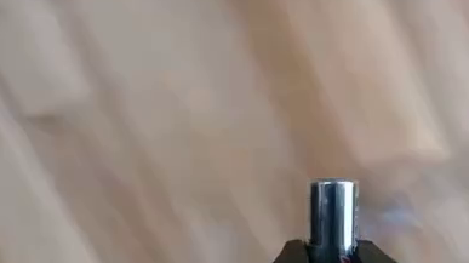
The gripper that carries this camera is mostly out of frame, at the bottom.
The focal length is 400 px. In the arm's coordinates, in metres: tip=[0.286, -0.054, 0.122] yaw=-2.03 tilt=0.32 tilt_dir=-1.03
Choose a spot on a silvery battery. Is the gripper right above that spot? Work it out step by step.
Silvery battery: pixel (333, 234)
Spot straight below the gripper: (273, 201)
Gap right in the image ≈ -0.003 m
Gap up in the image ≈ 0.010 m, ignoring height (the point only appears below the landing spot because of the viewpoint)
Image right, in the arm's axes = (cos(yaw), sin(yaw)) = (cos(-2.03), sin(-2.03)) = (-0.443, -0.896)
Image up, in the arm's axes = (-sin(yaw), cos(yaw)) = (0.896, -0.443)
Move = gap right · image right + gap up · image up = -0.003 · (-0.443, -0.896) + 0.010 · (0.896, -0.443) = (0.010, -0.002) m
New position = tip + move = (0.286, -0.054) + (0.010, -0.002) = (0.296, -0.056) m
Distance to move = √(0.010² + (-0.002)²) = 0.010 m
Lined up (within 0.02 m)? 0.010 < 0.02, so yes
